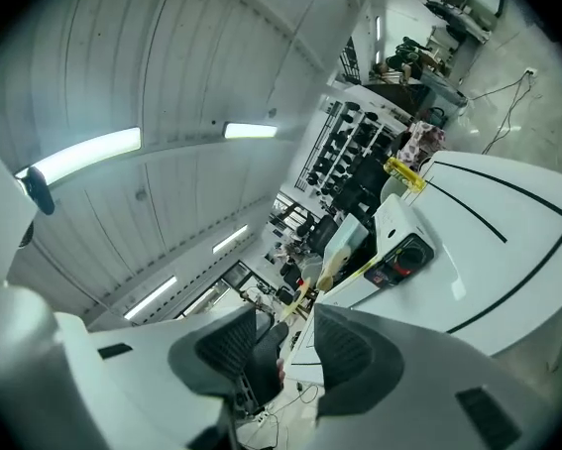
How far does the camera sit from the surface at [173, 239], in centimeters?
around 233.0 cm
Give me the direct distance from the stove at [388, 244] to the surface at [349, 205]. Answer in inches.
around 82.5 in
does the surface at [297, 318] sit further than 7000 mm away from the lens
no
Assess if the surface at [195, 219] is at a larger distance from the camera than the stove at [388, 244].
yes
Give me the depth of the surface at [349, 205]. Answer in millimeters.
around 2144 mm
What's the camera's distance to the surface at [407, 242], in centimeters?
around 20.6 cm
